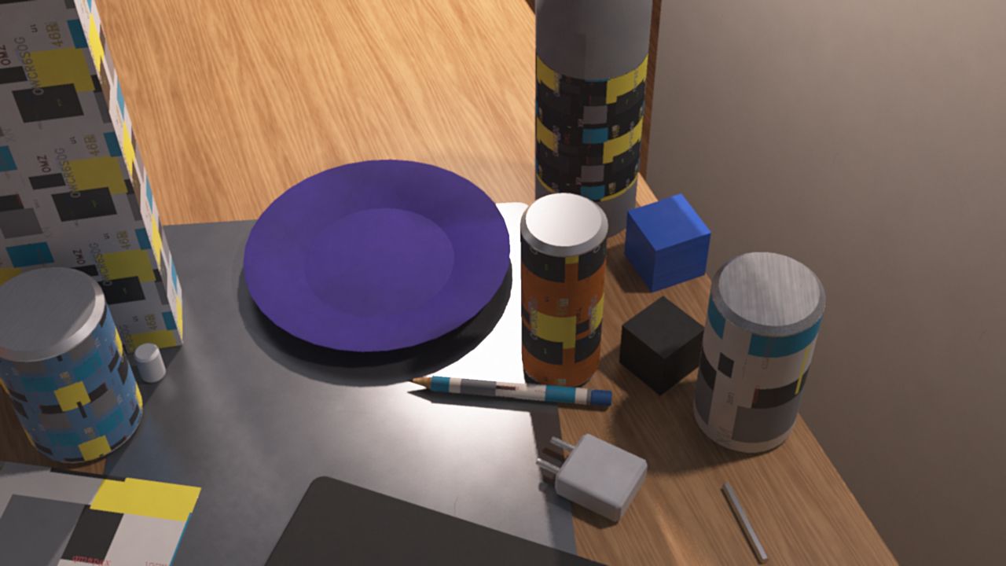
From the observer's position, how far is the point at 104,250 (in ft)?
2.614

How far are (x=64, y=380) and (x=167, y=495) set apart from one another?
0.326 feet

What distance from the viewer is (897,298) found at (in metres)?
1.149

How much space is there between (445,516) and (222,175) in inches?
14.58

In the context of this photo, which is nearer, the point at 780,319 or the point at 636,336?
the point at 780,319

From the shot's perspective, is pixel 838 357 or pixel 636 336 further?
pixel 838 357

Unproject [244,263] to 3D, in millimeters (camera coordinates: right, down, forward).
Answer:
(-184, -14, 903)

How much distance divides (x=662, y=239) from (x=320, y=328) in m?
0.243

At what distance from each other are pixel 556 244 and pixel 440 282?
0.177m

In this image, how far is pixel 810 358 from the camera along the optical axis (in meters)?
0.759

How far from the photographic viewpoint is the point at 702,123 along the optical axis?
4.772 ft

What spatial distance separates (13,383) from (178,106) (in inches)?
14.42

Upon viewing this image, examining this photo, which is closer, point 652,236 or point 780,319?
point 780,319

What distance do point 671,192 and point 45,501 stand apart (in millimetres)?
984

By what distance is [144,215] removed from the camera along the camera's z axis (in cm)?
79.1

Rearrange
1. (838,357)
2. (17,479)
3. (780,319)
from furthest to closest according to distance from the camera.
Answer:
(838,357) → (17,479) → (780,319)

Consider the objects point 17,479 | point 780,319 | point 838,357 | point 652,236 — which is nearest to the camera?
point 780,319

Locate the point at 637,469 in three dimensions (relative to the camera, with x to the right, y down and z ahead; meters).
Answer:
(0.082, 0.114, 0.774)

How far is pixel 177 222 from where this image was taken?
3.145ft

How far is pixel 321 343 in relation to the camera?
85.1 cm

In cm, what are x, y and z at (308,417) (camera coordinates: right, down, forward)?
(-12.7, 8.8, 83.0)

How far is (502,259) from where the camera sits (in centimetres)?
90.2

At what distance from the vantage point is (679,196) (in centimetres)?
90.6
